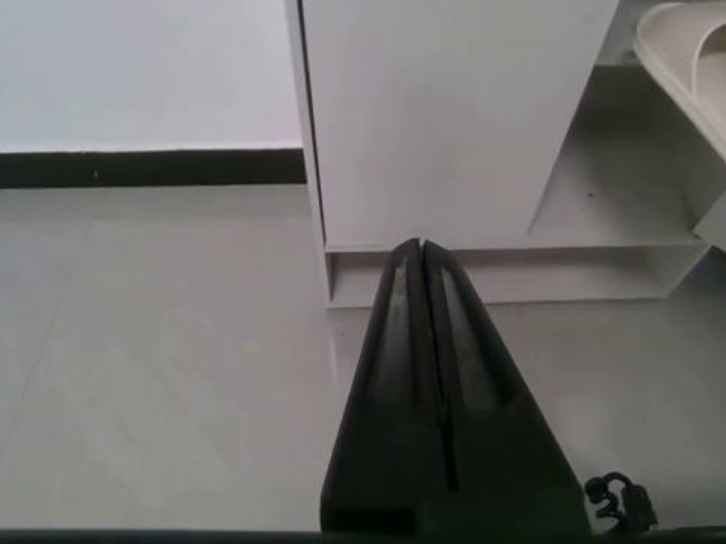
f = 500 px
### How far into the scene is point 720,414, counting from the camera, in cm? Number only.
59.5

### Range to point 115,38, in cm? Number only.
61.7

### How far off is point 142,263 from whoever took this picture, in cm? Number only.
71.0

